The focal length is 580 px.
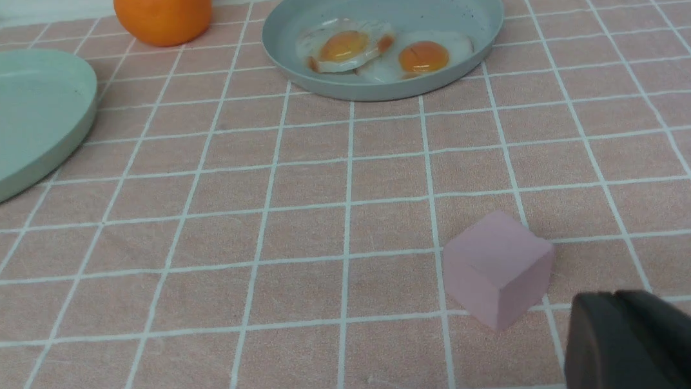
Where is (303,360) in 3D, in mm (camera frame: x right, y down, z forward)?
(-19, 76, 267)

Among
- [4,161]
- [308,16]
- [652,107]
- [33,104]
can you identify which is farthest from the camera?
[308,16]

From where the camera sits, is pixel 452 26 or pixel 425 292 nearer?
pixel 425 292

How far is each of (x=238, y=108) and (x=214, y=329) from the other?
0.623ft

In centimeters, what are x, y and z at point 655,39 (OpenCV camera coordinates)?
(22.8, -11.4, 41.9)

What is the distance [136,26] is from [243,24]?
0.087 m

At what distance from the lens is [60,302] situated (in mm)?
316

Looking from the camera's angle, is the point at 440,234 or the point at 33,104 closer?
the point at 440,234

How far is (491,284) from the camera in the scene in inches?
9.42

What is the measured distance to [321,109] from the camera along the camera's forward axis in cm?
41.2

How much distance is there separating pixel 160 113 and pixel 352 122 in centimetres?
14.5

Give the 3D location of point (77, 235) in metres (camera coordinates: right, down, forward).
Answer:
(-0.156, 0.024, 0.352)

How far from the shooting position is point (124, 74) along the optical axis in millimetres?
486

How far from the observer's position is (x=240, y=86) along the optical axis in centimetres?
44.9

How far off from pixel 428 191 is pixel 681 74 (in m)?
0.201

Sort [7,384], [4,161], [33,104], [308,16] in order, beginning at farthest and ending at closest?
[308,16] → [33,104] → [4,161] → [7,384]

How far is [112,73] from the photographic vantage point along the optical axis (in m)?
0.491

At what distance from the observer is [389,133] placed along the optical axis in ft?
1.251

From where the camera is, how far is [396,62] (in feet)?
1.414

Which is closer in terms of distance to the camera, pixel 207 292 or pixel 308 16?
pixel 207 292

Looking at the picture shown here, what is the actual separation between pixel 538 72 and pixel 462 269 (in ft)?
0.697

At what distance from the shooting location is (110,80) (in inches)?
18.97

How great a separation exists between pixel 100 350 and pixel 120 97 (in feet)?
0.767
